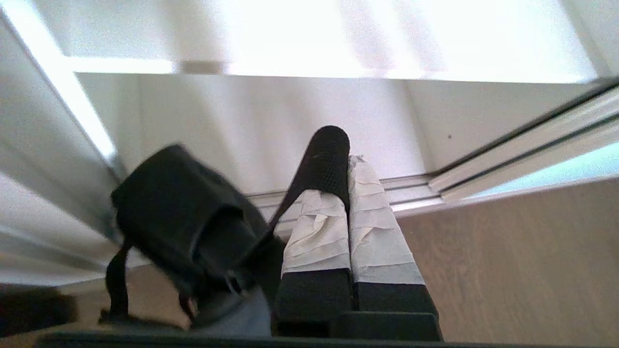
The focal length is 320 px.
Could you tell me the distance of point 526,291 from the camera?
39.72 inches

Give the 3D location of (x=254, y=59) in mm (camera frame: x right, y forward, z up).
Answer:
(-56, 314, 119)

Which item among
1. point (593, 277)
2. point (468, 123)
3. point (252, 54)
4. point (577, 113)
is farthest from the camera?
point (593, 277)

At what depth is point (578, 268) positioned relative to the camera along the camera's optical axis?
1.103m

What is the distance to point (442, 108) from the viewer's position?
34.45 inches

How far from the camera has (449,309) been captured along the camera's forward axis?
2.857ft

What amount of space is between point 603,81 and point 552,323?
835 millimetres

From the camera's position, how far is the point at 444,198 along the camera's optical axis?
0.872m

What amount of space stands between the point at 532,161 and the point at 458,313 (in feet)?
1.563

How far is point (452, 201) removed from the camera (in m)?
0.852

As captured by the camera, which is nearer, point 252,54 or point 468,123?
point 252,54

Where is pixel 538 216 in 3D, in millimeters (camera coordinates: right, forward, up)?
(854, 1161, -140)

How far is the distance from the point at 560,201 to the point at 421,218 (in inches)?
27.36

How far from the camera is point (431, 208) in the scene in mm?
896

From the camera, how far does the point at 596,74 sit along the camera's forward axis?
0.494 metres

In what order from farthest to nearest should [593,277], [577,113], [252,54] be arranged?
[593,277] > [577,113] > [252,54]

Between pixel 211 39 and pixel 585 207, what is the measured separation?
155.4 centimetres

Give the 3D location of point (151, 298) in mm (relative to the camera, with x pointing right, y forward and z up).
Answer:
(-309, 609, -234)

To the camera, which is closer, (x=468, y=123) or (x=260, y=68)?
(x=260, y=68)

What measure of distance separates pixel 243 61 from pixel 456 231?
925mm

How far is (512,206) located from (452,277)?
16.98 inches

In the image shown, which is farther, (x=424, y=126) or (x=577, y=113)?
(x=424, y=126)

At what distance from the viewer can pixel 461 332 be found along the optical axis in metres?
0.851
